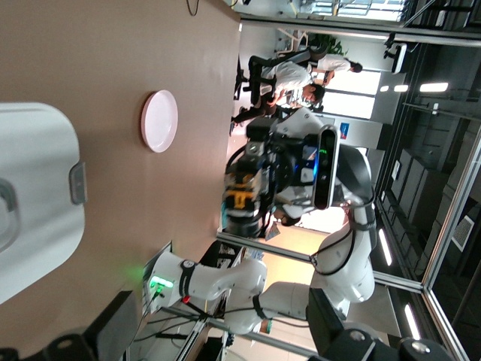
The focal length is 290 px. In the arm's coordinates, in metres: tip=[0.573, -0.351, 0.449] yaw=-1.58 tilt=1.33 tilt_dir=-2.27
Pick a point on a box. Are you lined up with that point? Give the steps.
Box: at (37, 195)
Spot straight below the gripper: left of the image
Offset right in the image ≈ 0.099 m
Offset up in the image ≈ -0.101 m
Image right, in the arm's axes = (cos(yaw), sin(yaw)) = (cos(-1.58), sin(-1.58)) = (-0.009, -1.000)
Image up, in the arm's axes = (-sin(yaw), cos(yaw)) = (1.000, -0.009)
Move = offset right × image right + offset up × image up = 0.099 × (-0.009, -1.000) + (-0.101) × (1.000, -0.009) = (-0.102, -0.098) m
Goal = tip + move = (0.573, -0.351) + (-0.102, -0.098) = (0.471, -0.449) m
Length of the move = √((-0.102)² + (-0.098)²) = 0.141 m
Lined up (within 0.02 m)? 0.141 ≥ 0.02, so no
